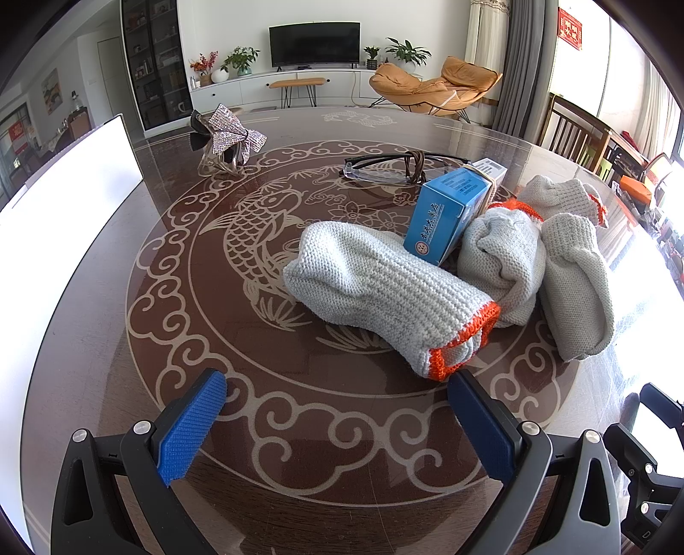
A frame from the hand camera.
Estimate the real-world distance between the spot at pixel (350,504) and the spot at pixel (370,186).
(A) 0.088 m (B) 0.057 m (C) 0.215 m (D) 0.138 m
(C)
Can you tell how far the spot at pixel (370,186) is from the camera?
(A) 0.204 m (B) 0.413 m
(A)
How far into the scene is the spot at pixel (350,504), counting from the camera?
(A) 0.080 m (B) 0.057 m (C) 0.159 m (D) 0.113 m
(A)
Next: the spot at pixel (377,510) or the spot at pixel (262,109), which is closer to the camera?
(A) the spot at pixel (262,109) (B) the spot at pixel (377,510)
(B)
